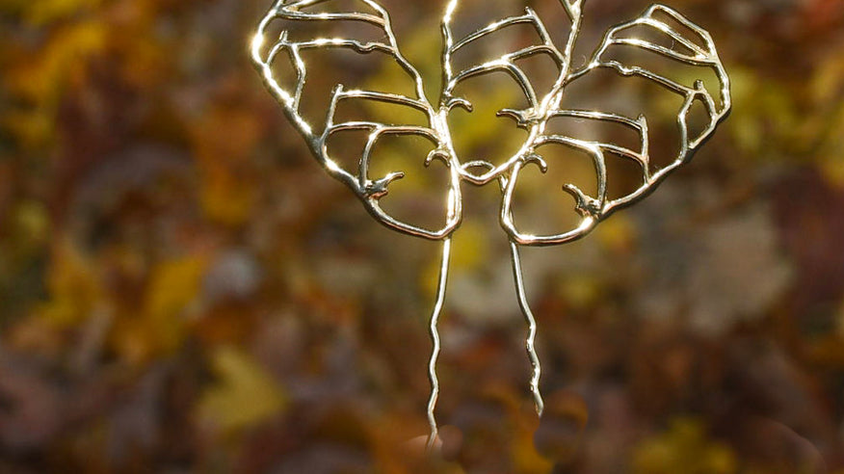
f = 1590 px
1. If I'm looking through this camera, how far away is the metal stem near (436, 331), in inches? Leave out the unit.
10.3
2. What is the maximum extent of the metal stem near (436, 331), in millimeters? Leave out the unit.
43
